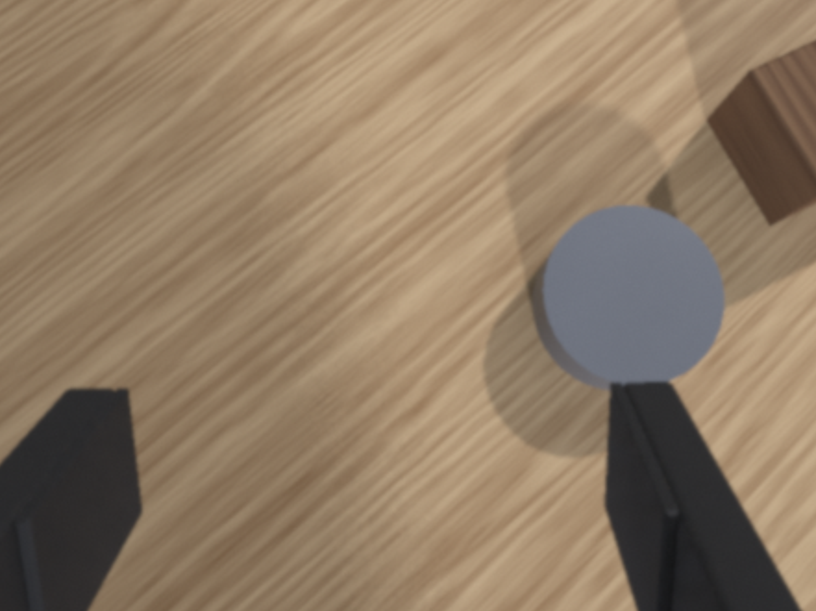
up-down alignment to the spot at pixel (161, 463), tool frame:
9.6 cm down
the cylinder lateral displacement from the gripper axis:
7.2 cm to the right
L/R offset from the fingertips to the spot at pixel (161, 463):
8.6 cm to the left
